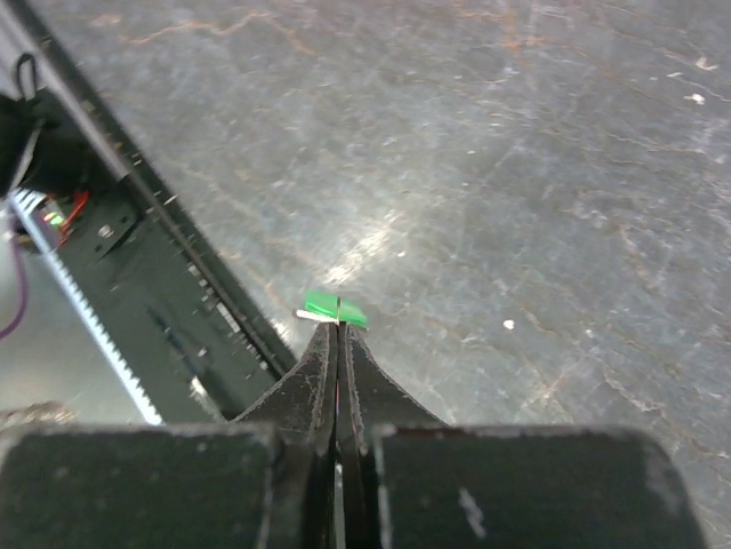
**Distance of the surface at <473, 408> from the lens, in millimeters?**
375

**How far does the surface at <553, 342> sit from the surface at <609, 350>, in millimeters?**
37

**the depth at the surface at <142, 167>, in millimeters?**
474

